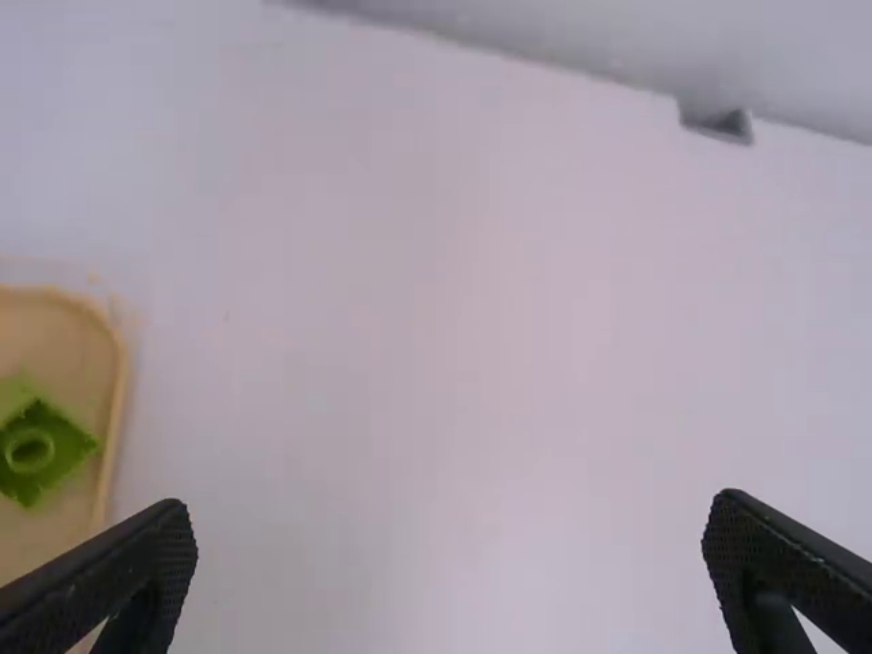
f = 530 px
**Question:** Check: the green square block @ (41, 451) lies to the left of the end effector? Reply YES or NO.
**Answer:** YES

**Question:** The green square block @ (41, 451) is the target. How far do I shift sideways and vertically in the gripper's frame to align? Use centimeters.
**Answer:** Shift 15.0 cm to the left and 5.2 cm down.

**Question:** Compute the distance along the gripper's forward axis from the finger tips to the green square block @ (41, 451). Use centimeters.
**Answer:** 8.4 cm or so.

